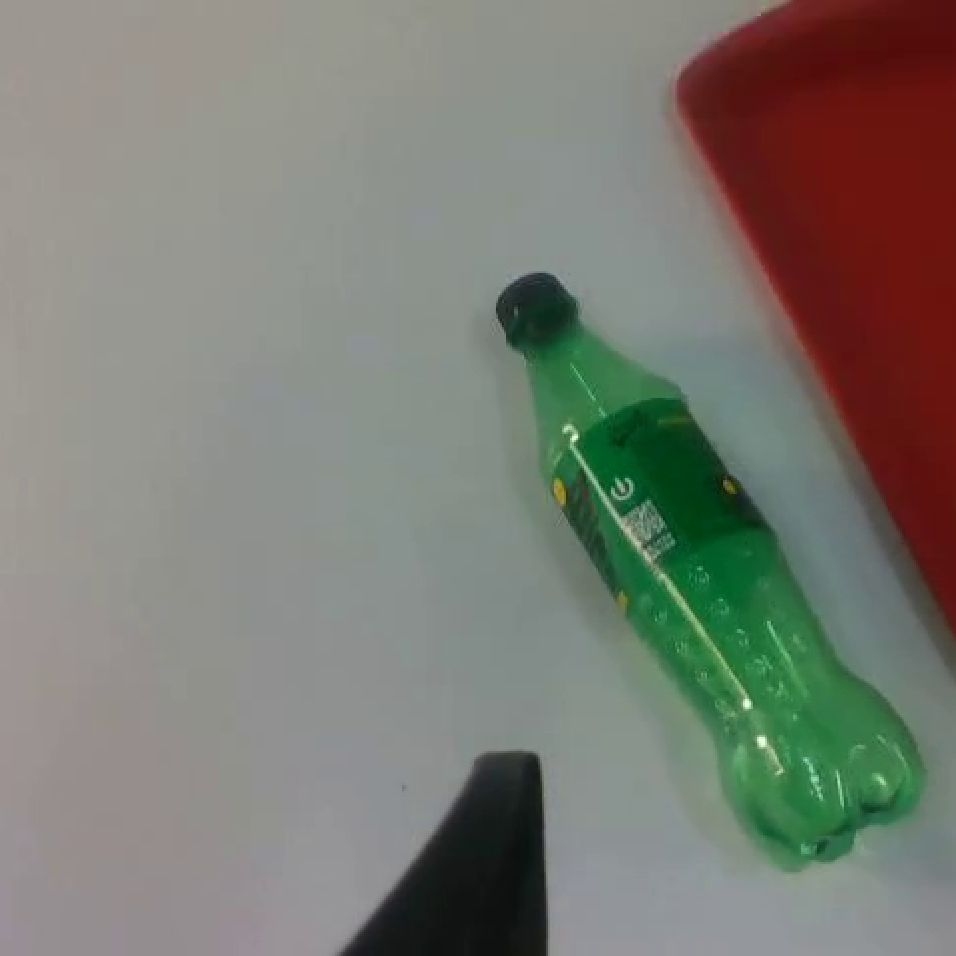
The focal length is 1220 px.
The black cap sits 466 mm from the camera.
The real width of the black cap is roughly 28 mm.
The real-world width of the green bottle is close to 57 mm.
